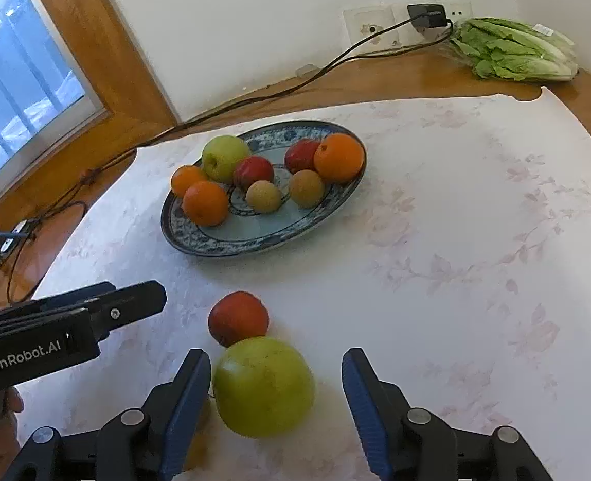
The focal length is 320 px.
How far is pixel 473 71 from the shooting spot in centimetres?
34.4

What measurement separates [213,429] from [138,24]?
0.544 meters

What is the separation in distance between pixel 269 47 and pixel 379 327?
48.5 cm

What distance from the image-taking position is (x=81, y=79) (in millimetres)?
429

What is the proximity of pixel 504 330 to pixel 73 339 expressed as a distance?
0.193 m

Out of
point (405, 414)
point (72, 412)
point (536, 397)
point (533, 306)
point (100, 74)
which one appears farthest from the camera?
point (100, 74)

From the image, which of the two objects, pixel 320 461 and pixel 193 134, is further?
pixel 193 134

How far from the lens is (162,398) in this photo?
7.9 cm

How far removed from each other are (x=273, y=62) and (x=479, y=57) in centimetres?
32.7

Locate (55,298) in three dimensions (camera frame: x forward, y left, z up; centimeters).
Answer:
(16.2, 15.7, -3.4)

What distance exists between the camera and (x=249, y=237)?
22.3 cm

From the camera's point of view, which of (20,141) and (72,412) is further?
(20,141)

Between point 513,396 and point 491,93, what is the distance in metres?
0.348

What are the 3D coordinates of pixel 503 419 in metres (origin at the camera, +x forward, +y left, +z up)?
(0.103, -0.095, -0.076)

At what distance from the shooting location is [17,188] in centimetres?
47.5

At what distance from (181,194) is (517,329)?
26.1 cm

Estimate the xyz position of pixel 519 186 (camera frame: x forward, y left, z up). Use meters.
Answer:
(0.189, -0.164, 0.044)

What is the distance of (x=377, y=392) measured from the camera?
0.277 feet

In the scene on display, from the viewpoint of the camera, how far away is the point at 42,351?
83 mm

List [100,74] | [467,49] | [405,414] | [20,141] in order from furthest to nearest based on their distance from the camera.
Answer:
[20,141]
[100,74]
[467,49]
[405,414]

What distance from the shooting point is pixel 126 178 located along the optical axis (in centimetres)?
39.0

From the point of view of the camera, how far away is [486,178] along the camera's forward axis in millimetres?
203

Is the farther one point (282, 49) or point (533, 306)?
point (282, 49)
